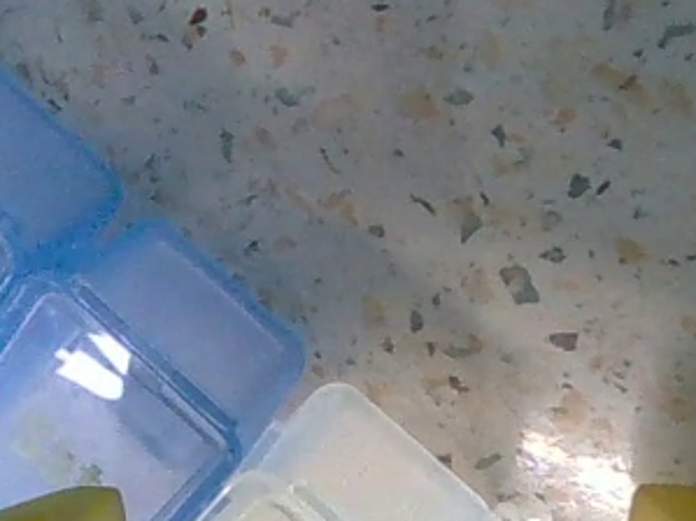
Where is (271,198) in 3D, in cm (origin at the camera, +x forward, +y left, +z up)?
(10.3, 0.9, 0.7)

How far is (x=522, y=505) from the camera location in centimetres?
10.7

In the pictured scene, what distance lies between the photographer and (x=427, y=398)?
0.348 ft

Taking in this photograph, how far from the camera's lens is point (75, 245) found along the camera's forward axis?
0.312 feet

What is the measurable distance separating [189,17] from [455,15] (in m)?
0.029

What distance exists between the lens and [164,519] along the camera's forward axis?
0.315 ft

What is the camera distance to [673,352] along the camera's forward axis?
0.094 meters

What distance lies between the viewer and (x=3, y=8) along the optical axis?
105 millimetres

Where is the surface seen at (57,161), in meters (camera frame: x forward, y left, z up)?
(0.100, 0.032, 0.011)

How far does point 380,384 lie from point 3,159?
0.049 meters

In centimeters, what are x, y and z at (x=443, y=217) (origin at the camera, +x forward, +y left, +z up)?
(9.7, -1.0, 0.5)

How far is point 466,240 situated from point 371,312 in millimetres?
15

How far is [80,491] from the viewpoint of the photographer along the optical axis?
0.089 meters

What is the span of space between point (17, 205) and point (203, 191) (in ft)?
0.071

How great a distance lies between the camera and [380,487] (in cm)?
9.7

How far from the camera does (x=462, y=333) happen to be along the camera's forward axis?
0.332ft

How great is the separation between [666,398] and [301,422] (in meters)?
0.039
